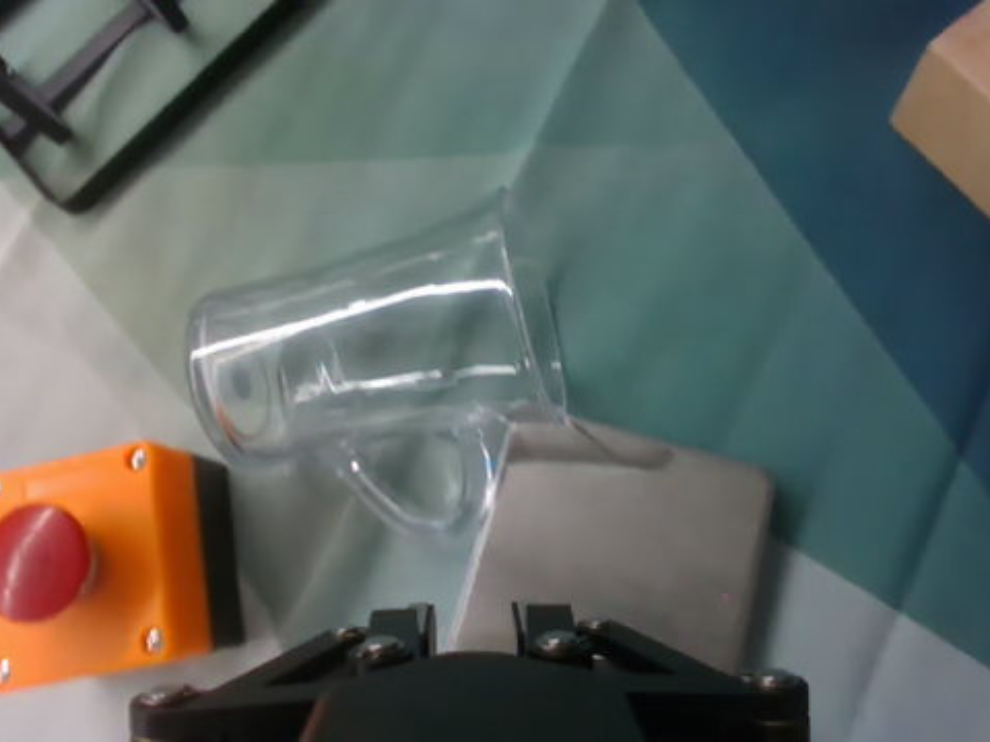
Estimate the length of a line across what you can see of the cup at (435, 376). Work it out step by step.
Physical size: about 14.3 cm
Edge pixels: (221, 452), (556, 334)
Apparent size = sqrt((556 - 221)^2 + (452 - 334)^2) = 355 px
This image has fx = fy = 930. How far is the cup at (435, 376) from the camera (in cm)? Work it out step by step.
Distance = focal length * physical size / apparent size = 930 * 14.3 / 355 = 37.5 cm
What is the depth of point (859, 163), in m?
0.389
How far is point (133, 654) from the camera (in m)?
0.327
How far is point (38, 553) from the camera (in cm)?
31.7
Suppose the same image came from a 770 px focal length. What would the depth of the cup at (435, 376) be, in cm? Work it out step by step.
Distance = focal length * physical size / apparent size = 770 * 14.3 / 355 = 31.0 cm
